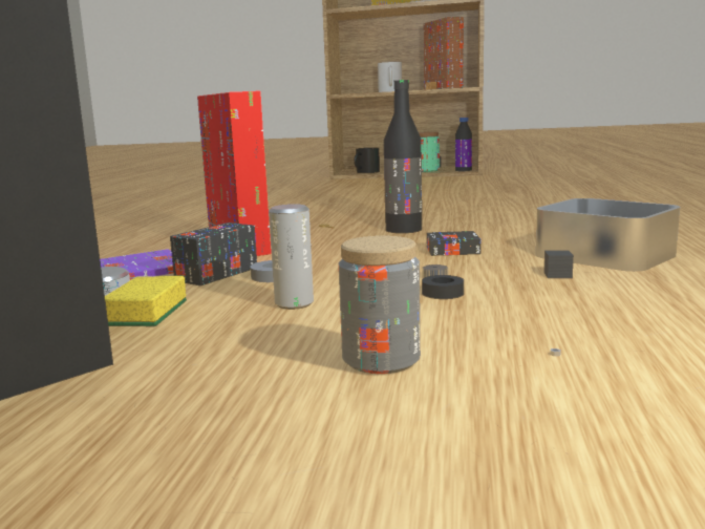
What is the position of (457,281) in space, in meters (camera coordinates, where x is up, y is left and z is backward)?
(-0.024, -0.143, -0.909)

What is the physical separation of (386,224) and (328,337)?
0.63m

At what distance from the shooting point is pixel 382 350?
64.6 centimetres

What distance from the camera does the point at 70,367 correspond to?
2.186 ft

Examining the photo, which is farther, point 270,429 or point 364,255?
point 364,255

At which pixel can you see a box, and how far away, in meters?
(213, 252), 1.017 meters

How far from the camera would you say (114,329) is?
0.82 m

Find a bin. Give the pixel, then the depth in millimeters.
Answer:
(610, 233), 1012 millimeters

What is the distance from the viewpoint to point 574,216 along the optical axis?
1.05 m

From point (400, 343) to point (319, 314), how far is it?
22.1 centimetres

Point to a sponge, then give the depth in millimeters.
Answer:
[145,300], 813 millimeters

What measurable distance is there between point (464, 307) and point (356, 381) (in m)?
0.27

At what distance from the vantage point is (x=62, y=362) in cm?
65.9

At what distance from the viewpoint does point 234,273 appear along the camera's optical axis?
3.478ft

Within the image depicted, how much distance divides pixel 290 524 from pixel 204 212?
1376 millimetres

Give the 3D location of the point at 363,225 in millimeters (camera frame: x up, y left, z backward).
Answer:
(87, -24, -1455)

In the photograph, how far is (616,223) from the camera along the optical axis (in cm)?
100.2

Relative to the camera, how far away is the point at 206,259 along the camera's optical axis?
100.6 centimetres
